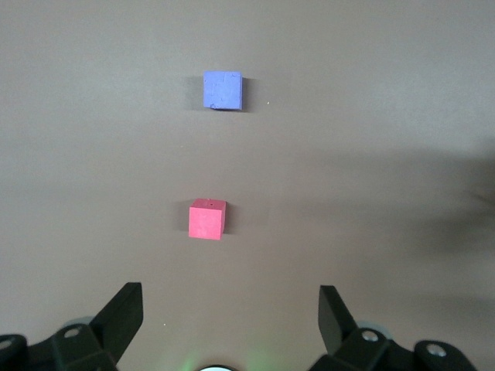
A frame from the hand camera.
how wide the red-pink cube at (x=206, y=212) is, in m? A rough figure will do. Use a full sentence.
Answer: For the red-pink cube at (x=206, y=212), the width is 0.06 meters.
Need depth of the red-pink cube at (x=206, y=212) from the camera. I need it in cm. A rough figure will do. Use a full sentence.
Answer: The estimated depth of the red-pink cube at (x=206, y=212) from the camera is 55 centimeters.
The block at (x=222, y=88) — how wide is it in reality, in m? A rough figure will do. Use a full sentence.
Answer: The block at (x=222, y=88) is roughly 0.06 meters across.
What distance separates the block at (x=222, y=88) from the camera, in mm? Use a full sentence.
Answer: Looking through the camera, the block at (x=222, y=88) is about 498 millimeters away.
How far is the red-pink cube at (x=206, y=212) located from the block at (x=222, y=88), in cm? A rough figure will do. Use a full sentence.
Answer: As the crow flies, the red-pink cube at (x=206, y=212) to the block at (x=222, y=88) is 22 centimeters.
